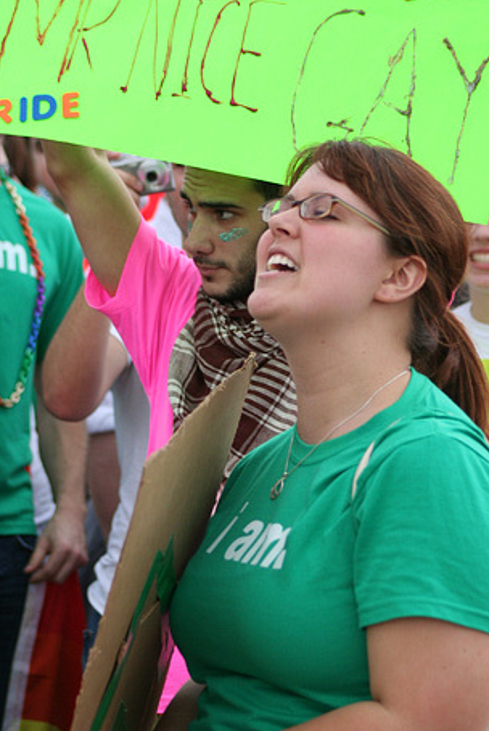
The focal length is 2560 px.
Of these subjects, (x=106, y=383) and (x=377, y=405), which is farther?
(x=106, y=383)

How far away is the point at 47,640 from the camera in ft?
21.0

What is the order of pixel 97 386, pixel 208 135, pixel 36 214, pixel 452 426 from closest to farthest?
pixel 452 426
pixel 208 135
pixel 97 386
pixel 36 214

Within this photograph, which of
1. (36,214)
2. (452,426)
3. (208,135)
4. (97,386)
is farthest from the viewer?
(36,214)

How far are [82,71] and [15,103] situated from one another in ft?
0.40

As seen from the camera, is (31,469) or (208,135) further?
(31,469)

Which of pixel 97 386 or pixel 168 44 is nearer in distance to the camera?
pixel 168 44

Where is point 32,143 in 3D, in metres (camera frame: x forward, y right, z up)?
(8.63, -0.71, 0.75)

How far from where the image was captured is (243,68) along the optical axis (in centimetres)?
398

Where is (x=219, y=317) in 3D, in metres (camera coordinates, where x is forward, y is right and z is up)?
(4.37, -0.04, 0.08)

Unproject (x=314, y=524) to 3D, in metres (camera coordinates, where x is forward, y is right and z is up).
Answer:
(3.01, 0.08, -0.19)

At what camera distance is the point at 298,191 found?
132 inches

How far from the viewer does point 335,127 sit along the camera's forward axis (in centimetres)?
388

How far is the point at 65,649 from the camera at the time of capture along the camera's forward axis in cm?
652

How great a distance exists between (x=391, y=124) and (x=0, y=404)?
8.77ft

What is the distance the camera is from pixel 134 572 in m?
2.85

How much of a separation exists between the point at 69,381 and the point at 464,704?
116 inches

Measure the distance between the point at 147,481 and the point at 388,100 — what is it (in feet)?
4.38

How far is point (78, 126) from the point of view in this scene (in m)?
3.95

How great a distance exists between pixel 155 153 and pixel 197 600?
0.93 meters

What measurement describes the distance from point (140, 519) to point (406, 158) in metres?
0.80

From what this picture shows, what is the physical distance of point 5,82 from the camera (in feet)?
13.2

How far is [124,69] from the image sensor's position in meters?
4.04
